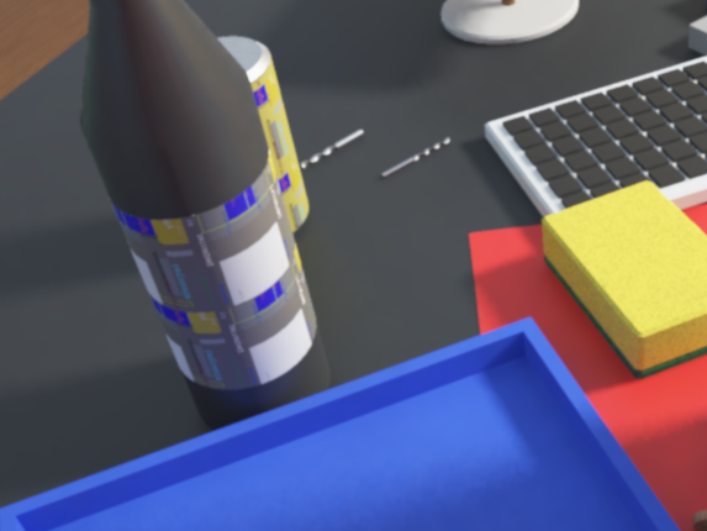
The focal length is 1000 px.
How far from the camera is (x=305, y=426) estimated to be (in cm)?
51.2

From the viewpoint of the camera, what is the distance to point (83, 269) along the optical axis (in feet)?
2.167

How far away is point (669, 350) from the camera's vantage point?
50.2 cm

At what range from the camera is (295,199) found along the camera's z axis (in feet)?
2.087

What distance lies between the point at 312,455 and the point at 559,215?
0.638ft

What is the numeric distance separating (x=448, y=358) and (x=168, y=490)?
0.157 m

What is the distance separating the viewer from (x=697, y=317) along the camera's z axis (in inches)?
19.43

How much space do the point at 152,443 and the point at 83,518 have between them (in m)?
0.054

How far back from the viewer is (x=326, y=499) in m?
0.485

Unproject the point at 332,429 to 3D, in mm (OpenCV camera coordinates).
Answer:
(-11, 85, 517)

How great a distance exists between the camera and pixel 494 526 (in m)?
0.458

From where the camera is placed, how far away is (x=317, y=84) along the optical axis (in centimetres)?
78.8

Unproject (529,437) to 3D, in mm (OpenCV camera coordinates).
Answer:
(87, 85, 491)

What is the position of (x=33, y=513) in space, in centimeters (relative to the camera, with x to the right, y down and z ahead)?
(-15.6, 12.1, 48.9)

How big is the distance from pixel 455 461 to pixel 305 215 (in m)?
0.223

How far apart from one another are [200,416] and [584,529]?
0.212 m

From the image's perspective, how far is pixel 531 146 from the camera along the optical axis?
25.58 inches
